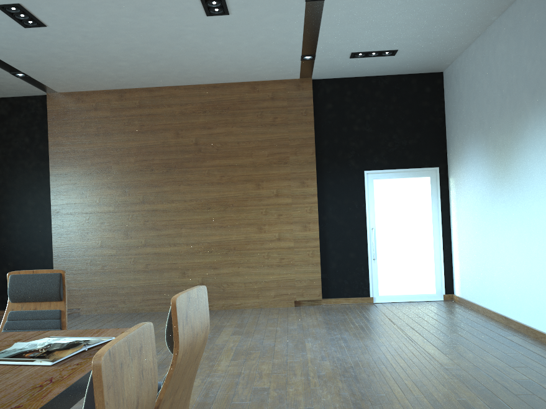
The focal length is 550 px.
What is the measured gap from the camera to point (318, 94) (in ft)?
29.9

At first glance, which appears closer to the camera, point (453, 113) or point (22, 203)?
point (453, 113)

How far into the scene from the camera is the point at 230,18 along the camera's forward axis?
20.6 feet

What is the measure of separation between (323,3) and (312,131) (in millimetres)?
3146

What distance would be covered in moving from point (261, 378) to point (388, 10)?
4.26 meters

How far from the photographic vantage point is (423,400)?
4.07 metres

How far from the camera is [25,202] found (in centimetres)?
920

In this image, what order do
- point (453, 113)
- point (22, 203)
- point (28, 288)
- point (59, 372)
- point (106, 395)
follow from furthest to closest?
point (22, 203) → point (453, 113) → point (28, 288) → point (59, 372) → point (106, 395)

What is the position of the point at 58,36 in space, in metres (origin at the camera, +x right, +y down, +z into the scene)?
(-2.57, -2.01, 6.55)

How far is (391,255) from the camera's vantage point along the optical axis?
29.6ft

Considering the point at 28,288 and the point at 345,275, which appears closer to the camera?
the point at 28,288

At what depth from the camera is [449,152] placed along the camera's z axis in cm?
891

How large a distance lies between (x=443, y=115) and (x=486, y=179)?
2070 mm

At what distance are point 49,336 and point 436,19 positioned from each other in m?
5.69

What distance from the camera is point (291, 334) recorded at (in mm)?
6673

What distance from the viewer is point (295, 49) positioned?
296 inches

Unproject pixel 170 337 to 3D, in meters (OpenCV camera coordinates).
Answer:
(-0.35, 0.46, 1.88)

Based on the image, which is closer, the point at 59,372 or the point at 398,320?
the point at 59,372

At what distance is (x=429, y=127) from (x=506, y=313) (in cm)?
345

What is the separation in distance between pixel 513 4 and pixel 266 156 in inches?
164

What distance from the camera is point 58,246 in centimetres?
906

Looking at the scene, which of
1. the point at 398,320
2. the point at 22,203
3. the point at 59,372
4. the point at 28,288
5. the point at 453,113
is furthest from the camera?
the point at 22,203

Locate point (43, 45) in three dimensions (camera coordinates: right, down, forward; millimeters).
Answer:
(-2863, -1985, 6849)
